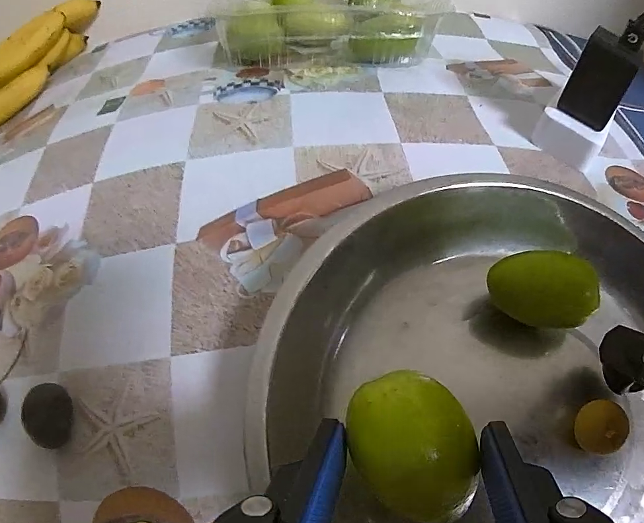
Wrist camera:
### The spot at pixel x=631, y=323 — depth?
17.0cm

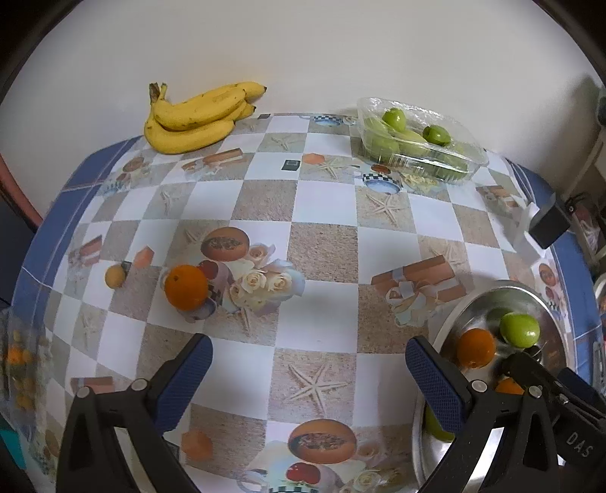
### The spot at pixel x=132, y=270 — depth?
21.1cm

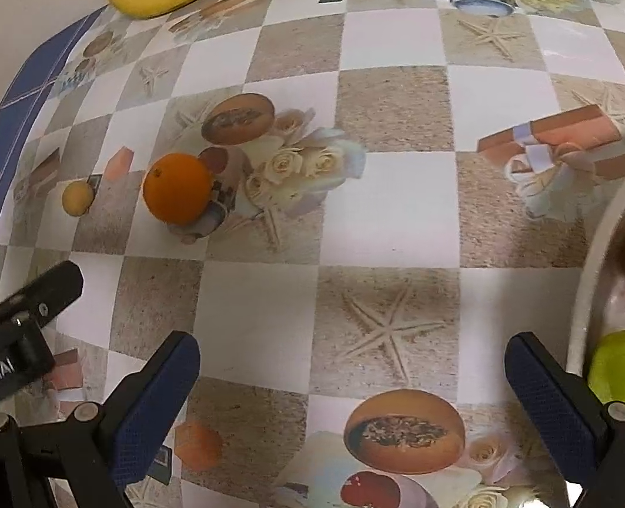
### The spot at pixel x=387, y=489 — depth?
13.4cm

